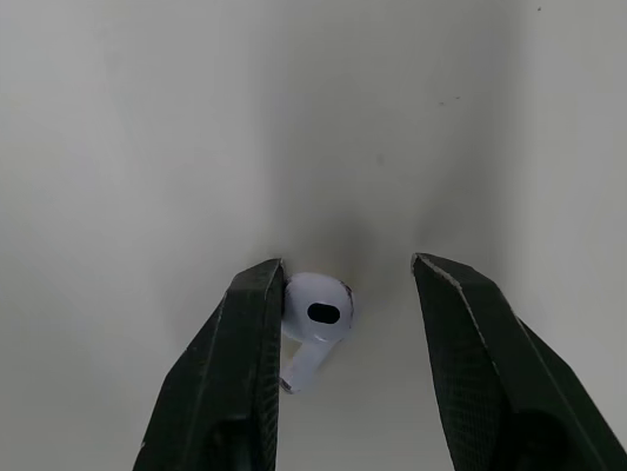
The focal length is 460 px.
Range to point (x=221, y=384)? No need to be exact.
approx. 6 cm

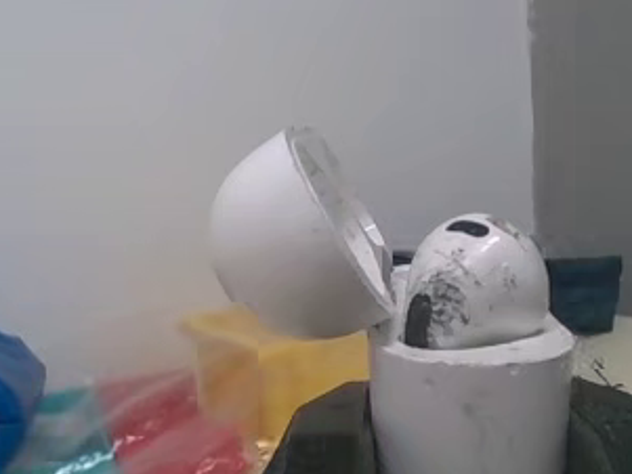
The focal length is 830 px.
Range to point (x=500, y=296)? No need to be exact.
approx. 8 cm

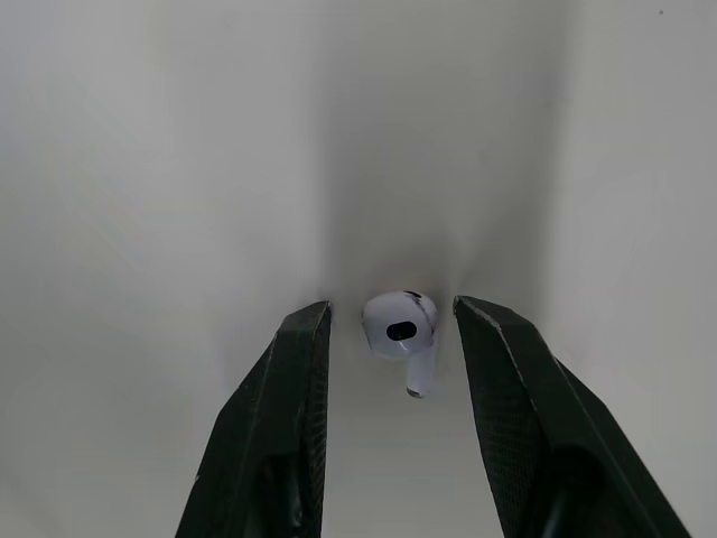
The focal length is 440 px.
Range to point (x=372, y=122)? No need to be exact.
approx. 8 cm

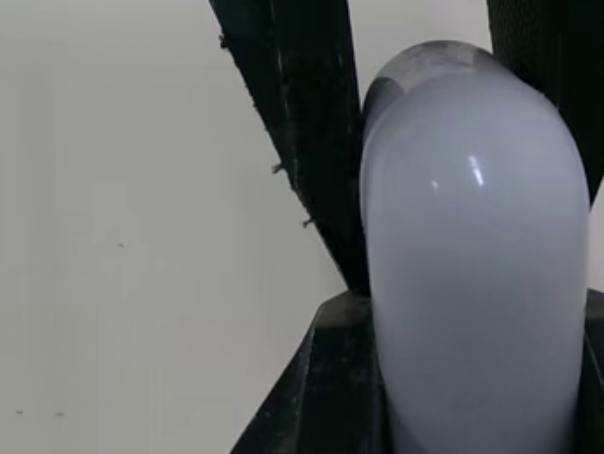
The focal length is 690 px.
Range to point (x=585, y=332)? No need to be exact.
approx. 7 cm

